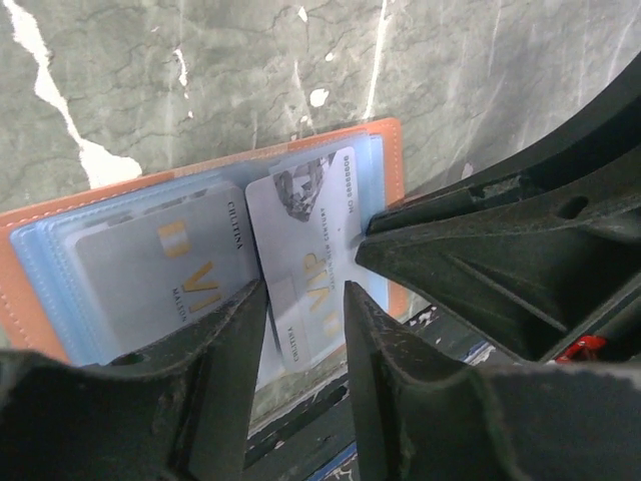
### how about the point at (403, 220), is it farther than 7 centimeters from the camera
Yes.

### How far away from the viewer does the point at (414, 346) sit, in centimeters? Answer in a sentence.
The distance between the lens and the point at (414, 346) is 9.2 centimeters.

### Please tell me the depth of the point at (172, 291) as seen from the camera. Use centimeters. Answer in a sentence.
The estimated depth of the point at (172, 291) from the camera is 13.0 centimeters.

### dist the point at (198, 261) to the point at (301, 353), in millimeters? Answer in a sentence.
The distance separating the point at (198, 261) and the point at (301, 353) is roughly 68 millimeters.

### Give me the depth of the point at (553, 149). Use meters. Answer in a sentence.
Measured from the camera, the point at (553, 149) is 0.136 meters away.

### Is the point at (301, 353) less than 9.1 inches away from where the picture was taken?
Yes.

